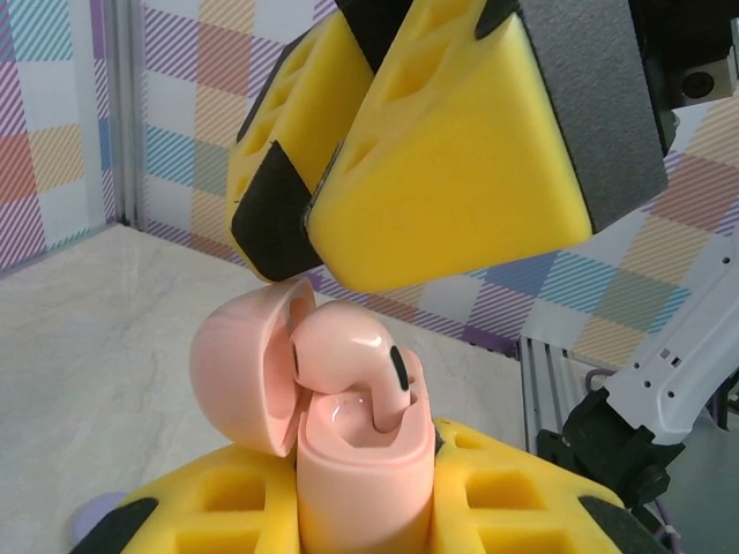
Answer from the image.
- I wonder if the pink charging case at <363, 479> is further away from the camera than the spot at <64, 394>. (yes/no)
- no
- Work out how far the pink earbud at <346, 352> is from the camera's viewpoint. Roughly is fine.
- 7 centimeters
- What's the camera's distance to the spot at <223, 29>? Roughly is fine.
- 66 centimeters
- what is distance of the spot at <120, 19> to the camera
Roughly is fine.
- 66 centimeters
- How much depth separates the spot at <308, 217> from the spot at <708, 73>? Roughly is fine.
- 3 centimeters
- Estimate the camera's range to the spot at <193, 83>. Roughly is fine.
- 71 centimeters
